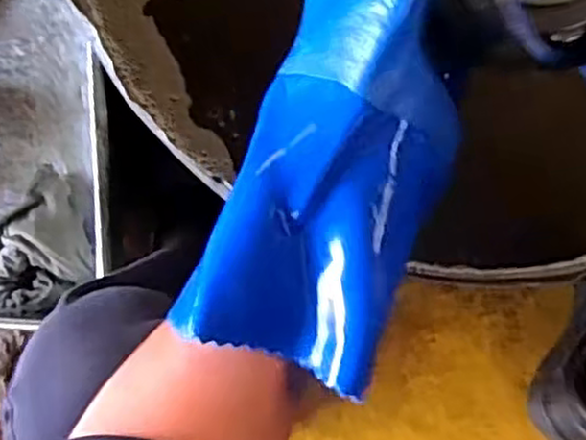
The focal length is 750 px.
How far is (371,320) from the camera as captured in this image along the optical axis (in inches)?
11.62

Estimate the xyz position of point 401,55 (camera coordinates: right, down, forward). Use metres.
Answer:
(0.041, -0.064, 0.295)

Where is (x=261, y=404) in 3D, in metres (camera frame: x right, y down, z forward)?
(-0.013, 0.071, 0.299)

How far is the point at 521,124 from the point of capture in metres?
0.632

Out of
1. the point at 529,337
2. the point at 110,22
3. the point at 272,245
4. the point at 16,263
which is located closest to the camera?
the point at 272,245

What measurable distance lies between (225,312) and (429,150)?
10.8 cm

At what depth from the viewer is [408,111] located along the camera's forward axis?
11.99 inches

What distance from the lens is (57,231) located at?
2.057ft

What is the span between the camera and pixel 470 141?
0.630 meters

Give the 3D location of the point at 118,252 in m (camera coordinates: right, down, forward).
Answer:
(-0.142, 0.026, 0.601)

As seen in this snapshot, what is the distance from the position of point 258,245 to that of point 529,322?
59.4cm

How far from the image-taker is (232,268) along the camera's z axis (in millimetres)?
286

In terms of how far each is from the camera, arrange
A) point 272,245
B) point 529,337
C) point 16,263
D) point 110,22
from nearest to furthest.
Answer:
point 272,245
point 110,22
point 16,263
point 529,337

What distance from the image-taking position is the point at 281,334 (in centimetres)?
29.2

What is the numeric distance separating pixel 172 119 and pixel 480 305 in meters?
0.447

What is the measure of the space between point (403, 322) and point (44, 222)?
39.9cm

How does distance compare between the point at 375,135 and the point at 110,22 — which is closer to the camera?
the point at 375,135

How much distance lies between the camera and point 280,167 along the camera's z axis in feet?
0.947

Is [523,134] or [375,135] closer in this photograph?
[375,135]

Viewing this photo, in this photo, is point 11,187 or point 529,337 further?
point 529,337

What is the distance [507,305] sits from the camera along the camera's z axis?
2.675 feet

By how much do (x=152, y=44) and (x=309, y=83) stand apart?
24.4cm

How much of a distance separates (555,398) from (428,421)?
133 millimetres
